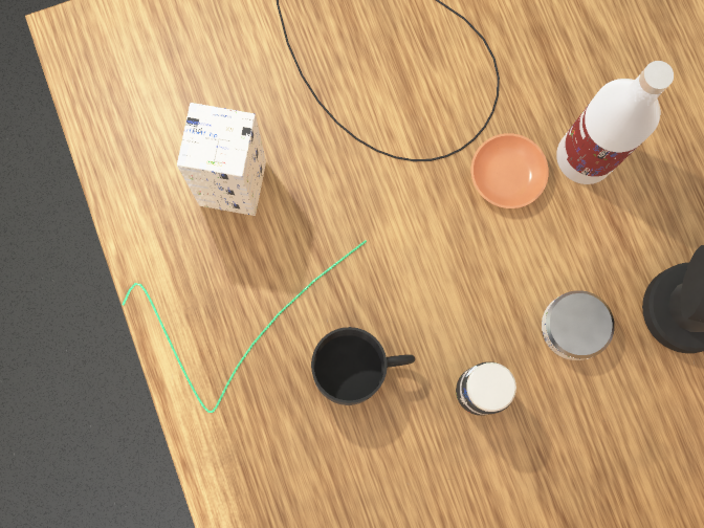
At what distance from the camera does point (267,158) appear?
=> 1.33 meters.
What depth would a depth sensor at the camera report for the can at (577,325)?
=> 1.27 meters.
Along the viewing direction, how far away is point (607,165)?
=> 1.24 meters.
Work out how far the bowl at (509,171) is from the camera's viewpoint.
=> 1.33 meters.
What is the distance between the camera and the mug at (351,366)?
=> 1.28 meters.
How far does the camera sit from point (390,508)?
=> 1.26 meters.
Say the depth of point (677,265).
=> 1.29 meters.
Let me check the distance from point (557,152) to point (267,158).
=> 0.38 meters.
